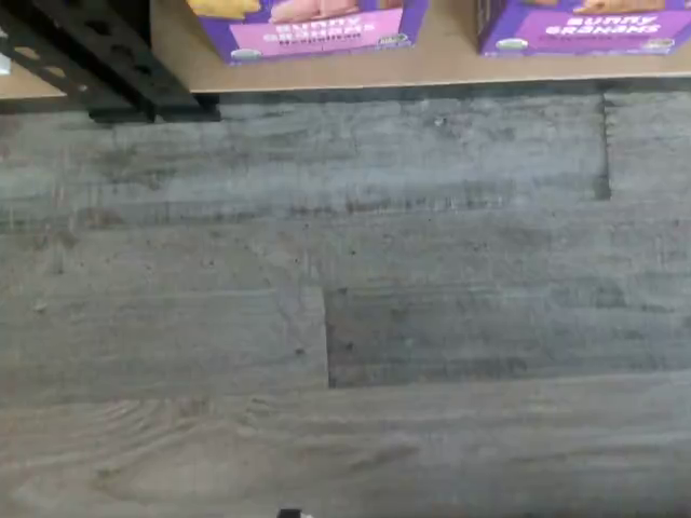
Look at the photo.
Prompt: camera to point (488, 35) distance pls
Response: 0.439 m

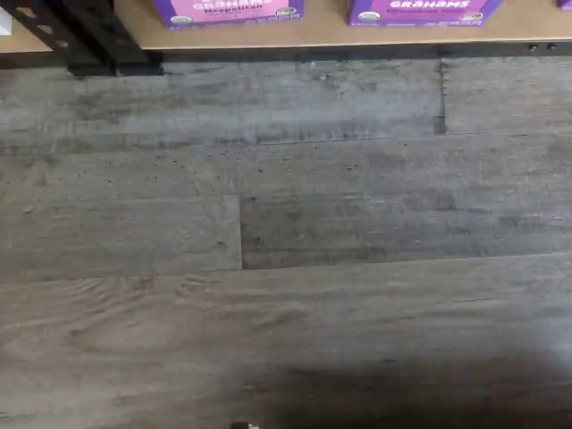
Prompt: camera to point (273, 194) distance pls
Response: 0.616 m

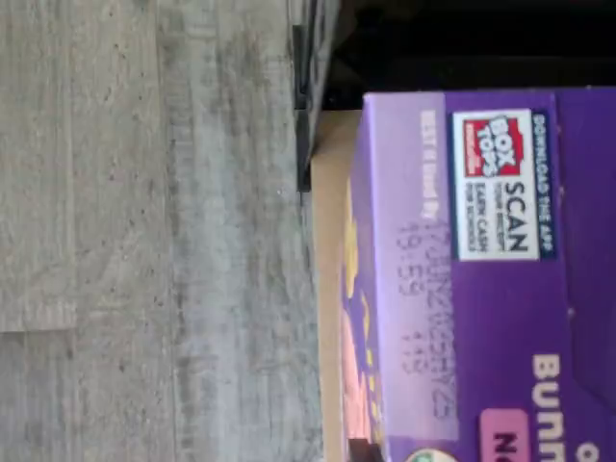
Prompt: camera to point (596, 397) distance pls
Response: 0.105 m

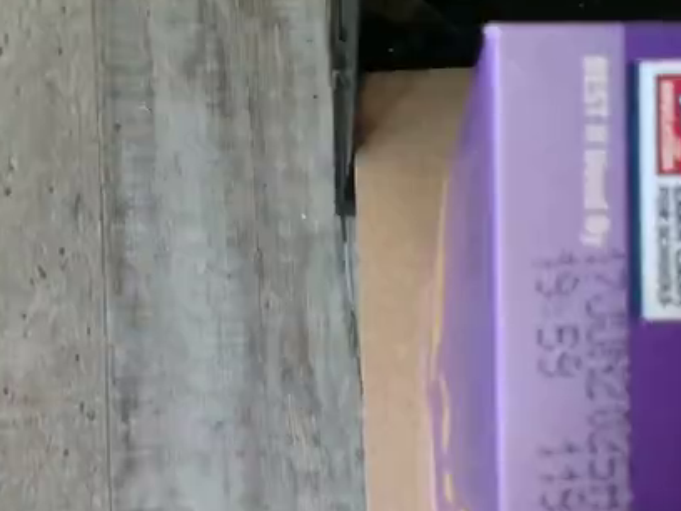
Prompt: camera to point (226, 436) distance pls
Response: 0.363 m

